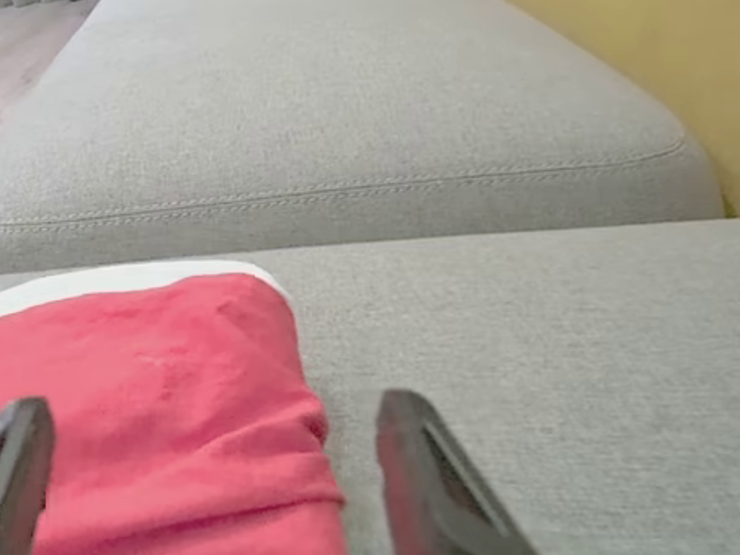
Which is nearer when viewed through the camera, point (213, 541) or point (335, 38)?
point (213, 541)

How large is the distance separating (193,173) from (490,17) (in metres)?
0.42

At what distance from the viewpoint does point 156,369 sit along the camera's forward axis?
0.682 ft

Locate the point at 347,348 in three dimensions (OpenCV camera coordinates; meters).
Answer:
(-0.008, 0.025, 0.286)

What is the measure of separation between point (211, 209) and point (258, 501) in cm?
39.2

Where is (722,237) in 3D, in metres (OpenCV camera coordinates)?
(0.152, -0.016, 0.393)

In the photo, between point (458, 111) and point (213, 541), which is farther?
point (458, 111)

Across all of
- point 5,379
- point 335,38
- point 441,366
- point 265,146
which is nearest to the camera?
point 5,379

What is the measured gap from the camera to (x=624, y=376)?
0.27 m

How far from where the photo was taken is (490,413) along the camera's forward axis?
253 mm

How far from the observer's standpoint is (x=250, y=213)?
556 mm

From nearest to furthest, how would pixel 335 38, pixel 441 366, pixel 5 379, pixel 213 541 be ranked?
pixel 213 541, pixel 5 379, pixel 441 366, pixel 335 38

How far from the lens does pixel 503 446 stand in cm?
24.0

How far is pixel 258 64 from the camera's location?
2.378ft

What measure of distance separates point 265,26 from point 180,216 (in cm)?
37.2

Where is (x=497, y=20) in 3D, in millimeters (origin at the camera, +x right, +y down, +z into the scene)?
(118, -247, 845)

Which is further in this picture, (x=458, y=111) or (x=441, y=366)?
(x=458, y=111)

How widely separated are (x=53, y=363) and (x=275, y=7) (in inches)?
30.95

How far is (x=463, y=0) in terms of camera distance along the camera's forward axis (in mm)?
933

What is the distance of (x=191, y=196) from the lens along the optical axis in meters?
0.56

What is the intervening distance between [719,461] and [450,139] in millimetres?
384

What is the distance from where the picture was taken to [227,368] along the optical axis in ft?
0.70

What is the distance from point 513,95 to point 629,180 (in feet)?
0.36
